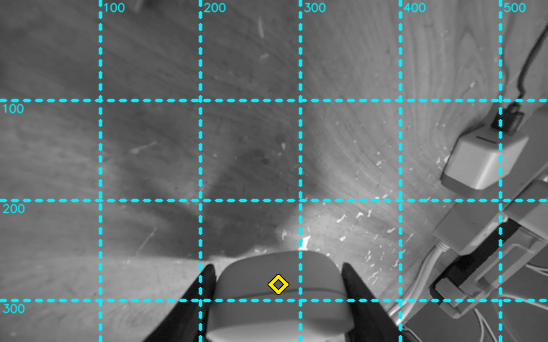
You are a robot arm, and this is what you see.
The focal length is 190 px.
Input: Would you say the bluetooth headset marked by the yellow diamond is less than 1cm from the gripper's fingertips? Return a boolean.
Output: False
